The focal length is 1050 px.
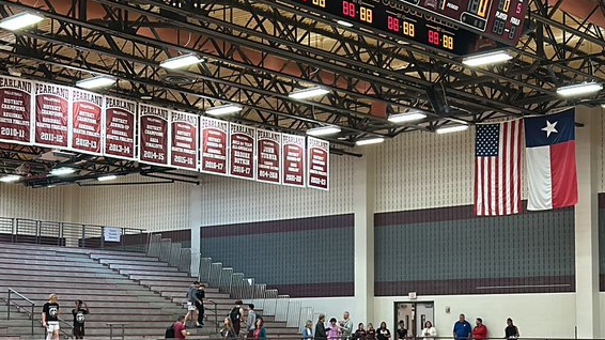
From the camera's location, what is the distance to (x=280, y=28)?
25924mm

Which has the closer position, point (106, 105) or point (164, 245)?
point (106, 105)

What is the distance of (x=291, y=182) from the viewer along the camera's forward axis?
91.4 ft

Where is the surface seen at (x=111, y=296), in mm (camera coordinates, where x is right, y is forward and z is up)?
(-6671, 36753, -4441)

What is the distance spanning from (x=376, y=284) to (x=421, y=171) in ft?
15.3

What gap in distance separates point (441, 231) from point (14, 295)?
48.9 feet

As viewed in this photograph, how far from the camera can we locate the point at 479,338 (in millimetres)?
35065

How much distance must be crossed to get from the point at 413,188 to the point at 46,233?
18646 millimetres

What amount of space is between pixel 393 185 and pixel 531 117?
10.5 m

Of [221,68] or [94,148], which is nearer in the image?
[94,148]

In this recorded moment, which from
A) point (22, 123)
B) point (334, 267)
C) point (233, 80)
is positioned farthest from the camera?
point (334, 267)

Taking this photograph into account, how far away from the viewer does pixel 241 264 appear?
43.3 meters

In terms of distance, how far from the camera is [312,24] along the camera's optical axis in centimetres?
2596

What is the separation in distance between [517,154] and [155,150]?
1060 centimetres

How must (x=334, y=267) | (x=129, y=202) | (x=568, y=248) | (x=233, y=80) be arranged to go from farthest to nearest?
(x=129, y=202) > (x=334, y=267) > (x=568, y=248) > (x=233, y=80)

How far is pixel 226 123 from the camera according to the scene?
2640 centimetres

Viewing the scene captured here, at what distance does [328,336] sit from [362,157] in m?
7.97

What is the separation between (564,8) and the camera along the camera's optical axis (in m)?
22.8

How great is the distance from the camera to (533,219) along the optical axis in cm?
3514

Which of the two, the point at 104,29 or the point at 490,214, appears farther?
the point at 490,214

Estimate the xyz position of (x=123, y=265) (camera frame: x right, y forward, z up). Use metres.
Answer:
(-7.10, 41.72, -3.81)

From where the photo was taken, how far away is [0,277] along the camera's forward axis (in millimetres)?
35767

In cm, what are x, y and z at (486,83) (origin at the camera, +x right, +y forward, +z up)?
(528, 3004, 246)
